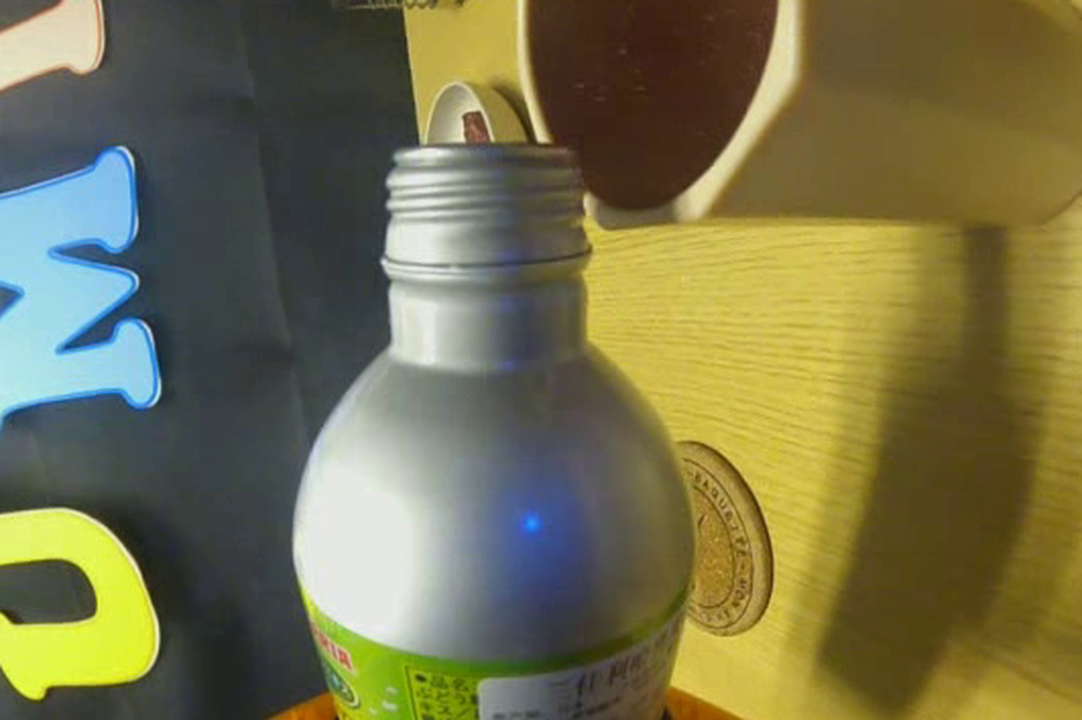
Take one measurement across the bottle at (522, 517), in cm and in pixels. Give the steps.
True size ≈ 5.7 cm
Opposite edges: (299, 583), (679, 472)
Size in the image = √((679 − 299)² + (583 − 472)²) = 396 px
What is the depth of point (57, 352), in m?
0.640
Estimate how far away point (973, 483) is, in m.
0.164
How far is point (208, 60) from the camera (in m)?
0.620
